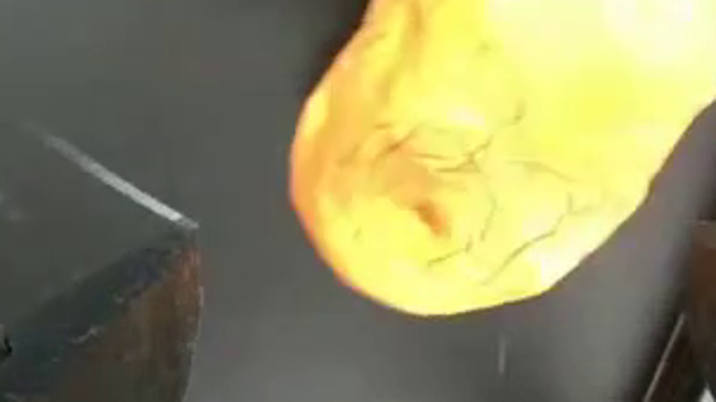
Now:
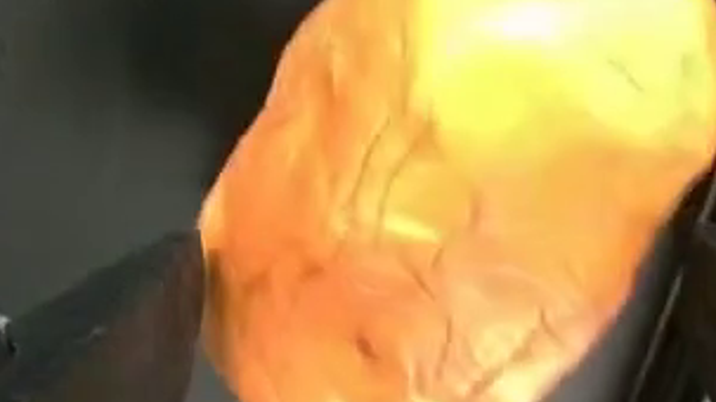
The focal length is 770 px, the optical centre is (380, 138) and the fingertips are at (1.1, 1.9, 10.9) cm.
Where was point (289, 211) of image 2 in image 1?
[378, 103]
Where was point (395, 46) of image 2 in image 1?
out of view
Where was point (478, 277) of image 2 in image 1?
[519, 167]
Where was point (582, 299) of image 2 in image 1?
[604, 193]
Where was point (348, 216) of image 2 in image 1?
[422, 111]
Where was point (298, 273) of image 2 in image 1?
[381, 151]
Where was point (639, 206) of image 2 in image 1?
[659, 121]
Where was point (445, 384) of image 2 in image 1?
[488, 251]
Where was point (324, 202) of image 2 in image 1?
[405, 98]
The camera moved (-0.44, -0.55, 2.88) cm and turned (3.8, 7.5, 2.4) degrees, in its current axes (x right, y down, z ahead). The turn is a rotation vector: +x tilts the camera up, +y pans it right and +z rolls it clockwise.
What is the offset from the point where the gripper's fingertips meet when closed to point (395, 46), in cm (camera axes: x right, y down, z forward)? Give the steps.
Match in image 1: out of view, so can't triangulate
Depth by eye ~ 9.3 cm
Right of the camera = (x - centre x) * depth / focal length = (395 - 380) * 9.3 / 770 = 0.2 cm
Down from the camera = (y - centre y) * depth / focal length = (46 - 138) * 9.3 / 770 = -1.1 cm
From the fingertips = (right, down, depth) - fingertips = (0.2, -1.1, 9.3) - (1.1, 1.9, 10.9) = (-0.9, -3.0, -1.6) cm
Between the fingers? no
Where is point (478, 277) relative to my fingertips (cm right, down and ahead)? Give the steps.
Match in image 1: (519, 167)
Lens distortion: small
With the camera's turn undone = (519, 167) rotated by (-3.8, -7.5, -2.4) degrees = (419, 214)
Parallax in y = 214 - 277 = -63 px
Pixels from centre = 214 - 138 = 76 px
Depth = (focal length * move down - pixels from centre * move ahead) / parallax = (770 * (-0.55) - 76 * 2.88) / (-63) = (-423.5 - 218.88) / (-63) = -642.38 / (-63) = 10.2 cm
Right of the camera = (x - centre x) * depth / focal length = (478 - 380) * 10.2 / 770 = 1.3 cm
Down from the camera = (y - centre y) * depth / focal length = (277 - 138) * 10.2 / 770 = 1.8 cm
From the fingertips = (right, down, depth) - fingertips = (1.3, 1.8, 10.2) - (1.1, 1.9, 10.9) = (0.2, -0.1, -0.7) cm
Between the fingers? yes
